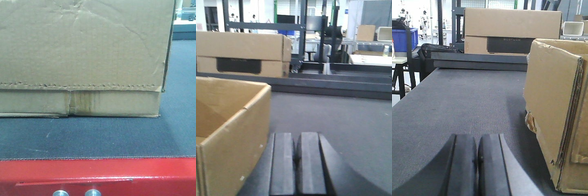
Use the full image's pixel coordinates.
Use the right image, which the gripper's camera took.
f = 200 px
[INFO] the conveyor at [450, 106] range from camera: 57.4 centimeters
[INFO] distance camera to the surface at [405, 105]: 56.3 centimeters
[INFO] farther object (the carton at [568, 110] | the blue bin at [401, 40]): The blue bin
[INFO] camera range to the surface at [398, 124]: 45.8 centimeters
